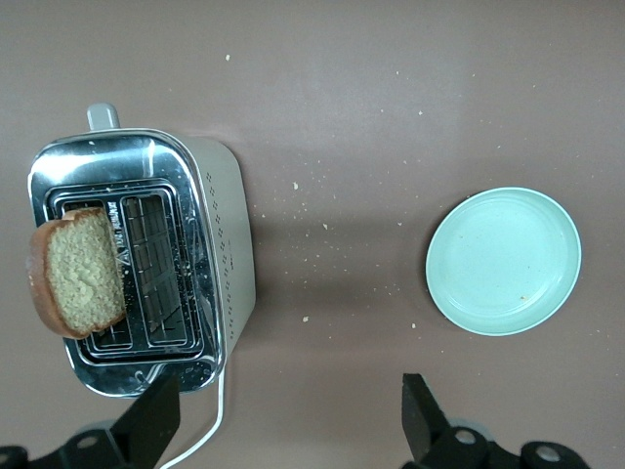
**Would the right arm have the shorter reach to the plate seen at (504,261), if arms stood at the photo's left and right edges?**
Yes

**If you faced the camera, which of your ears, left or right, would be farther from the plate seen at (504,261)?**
Right

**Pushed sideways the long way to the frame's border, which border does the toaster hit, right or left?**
Right

